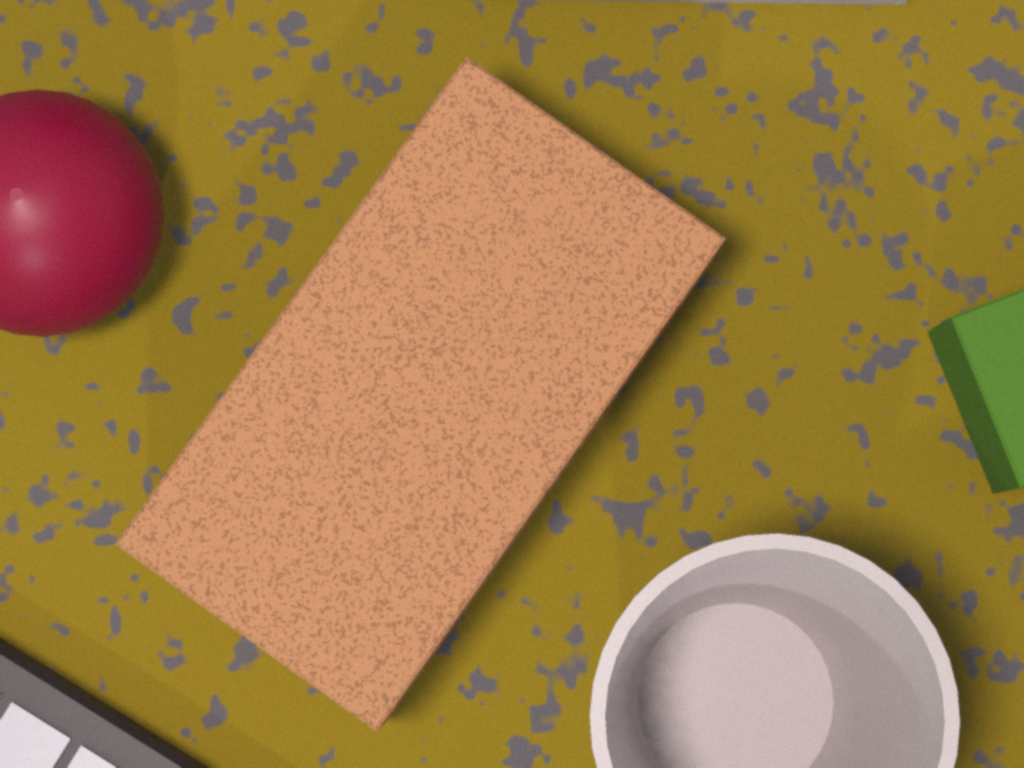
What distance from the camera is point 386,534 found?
0.57 m

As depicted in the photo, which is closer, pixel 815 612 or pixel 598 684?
pixel 598 684

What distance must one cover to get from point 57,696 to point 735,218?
0.645 feet

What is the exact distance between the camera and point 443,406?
569 mm

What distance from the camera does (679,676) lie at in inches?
24.09

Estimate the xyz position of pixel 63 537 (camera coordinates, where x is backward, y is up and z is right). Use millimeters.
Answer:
(-618, -37, -107)

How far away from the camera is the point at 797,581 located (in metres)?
0.56

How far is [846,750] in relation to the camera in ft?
1.94

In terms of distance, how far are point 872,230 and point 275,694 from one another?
0.18m

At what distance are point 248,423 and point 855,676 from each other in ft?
0.49

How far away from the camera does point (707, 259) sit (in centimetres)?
57.2

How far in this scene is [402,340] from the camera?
0.57 meters

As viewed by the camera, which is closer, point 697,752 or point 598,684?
point 598,684

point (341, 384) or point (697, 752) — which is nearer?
point (341, 384)

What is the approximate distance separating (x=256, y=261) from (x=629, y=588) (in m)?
0.12

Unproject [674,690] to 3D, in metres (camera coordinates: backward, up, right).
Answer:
(-0.612, -0.072, 0.038)

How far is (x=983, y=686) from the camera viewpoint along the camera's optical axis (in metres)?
0.62

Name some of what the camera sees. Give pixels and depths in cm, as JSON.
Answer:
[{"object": "ball", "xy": [71, 213], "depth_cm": 57.0}]
